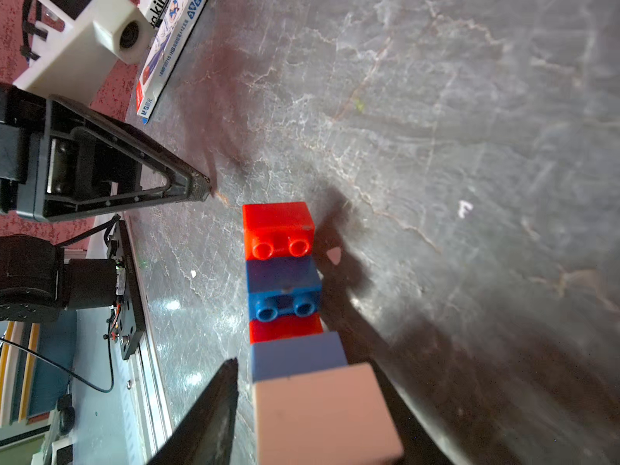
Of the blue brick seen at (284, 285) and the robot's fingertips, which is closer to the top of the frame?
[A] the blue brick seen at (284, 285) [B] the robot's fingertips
A
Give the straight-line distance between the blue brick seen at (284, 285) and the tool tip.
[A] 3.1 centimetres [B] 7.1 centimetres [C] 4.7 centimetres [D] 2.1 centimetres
A
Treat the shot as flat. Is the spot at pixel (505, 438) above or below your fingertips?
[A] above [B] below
B
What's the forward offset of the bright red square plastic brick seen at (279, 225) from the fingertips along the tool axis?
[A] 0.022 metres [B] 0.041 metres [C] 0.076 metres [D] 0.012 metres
B
